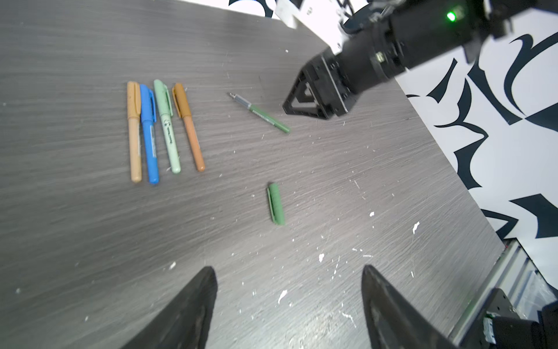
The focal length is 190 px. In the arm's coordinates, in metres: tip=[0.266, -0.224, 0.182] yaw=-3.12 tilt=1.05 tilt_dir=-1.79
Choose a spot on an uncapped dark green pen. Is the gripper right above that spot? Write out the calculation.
Uncapped dark green pen: at (262, 115)
Going straight down, the gripper lands at: (228, 285)
Offset right in the image ≈ 0.022 m
Offset up in the image ≈ 0.246 m
Image right, in the arm's axes = (cos(yaw), sin(yaw)) = (cos(-3.12), sin(-3.12)) = (-1.000, -0.022)
Image up, in the arm's axes = (-sin(yaw), cos(yaw)) = (0.022, -1.000)
Move = offset right · image right + offset up · image up = 0.022 · (-1.000, -0.022) + 0.246 · (0.022, -1.000) = (-0.017, -0.246) m
Target = tip + move = (0.266, -0.224) + (-0.017, -0.246) = (0.249, -0.470) m
Length of the move = √((-0.017)² + (-0.246)²) = 0.247 m
Lined up (within 0.02 m)? 0.247 ≥ 0.02, so no
